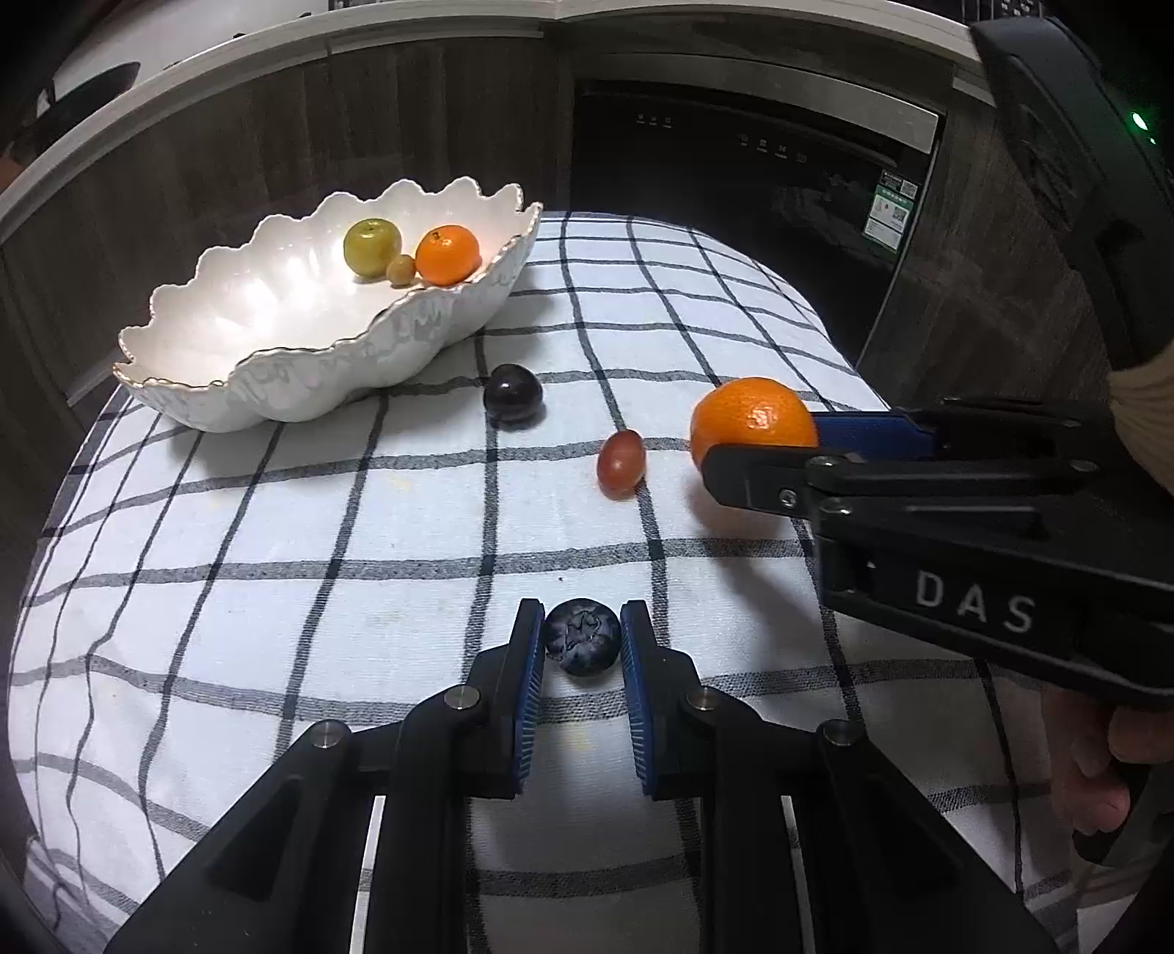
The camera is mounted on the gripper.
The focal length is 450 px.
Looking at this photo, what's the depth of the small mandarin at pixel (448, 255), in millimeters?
259 mm
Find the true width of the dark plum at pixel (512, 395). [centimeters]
2.6 cm
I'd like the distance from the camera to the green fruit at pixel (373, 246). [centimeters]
26.7 cm
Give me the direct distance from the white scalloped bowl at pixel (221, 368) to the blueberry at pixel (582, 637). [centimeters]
29.3 cm
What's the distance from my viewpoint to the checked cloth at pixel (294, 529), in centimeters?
16.1 cm
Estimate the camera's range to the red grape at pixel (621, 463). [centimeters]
17.1 cm
